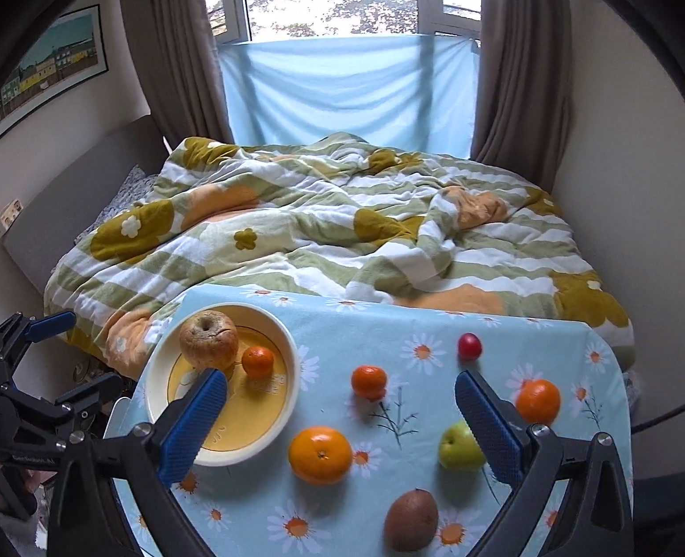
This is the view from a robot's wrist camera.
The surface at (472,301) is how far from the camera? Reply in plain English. The camera is separated from the surface at (472,301) by 526 millimetres.
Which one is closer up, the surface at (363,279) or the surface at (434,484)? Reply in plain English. For the surface at (363,279) versus the surface at (434,484), closer to the camera is the surface at (434,484).
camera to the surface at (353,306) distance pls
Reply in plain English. The estimated depth of the surface at (353,306) from the camera is 365 millimetres.
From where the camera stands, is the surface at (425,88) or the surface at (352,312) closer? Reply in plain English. Of the surface at (425,88) and the surface at (352,312), the camera is closer to the surface at (352,312).
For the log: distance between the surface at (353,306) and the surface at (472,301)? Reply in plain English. As the crow flies, the surface at (353,306) to the surface at (472,301) is 306 millimetres.
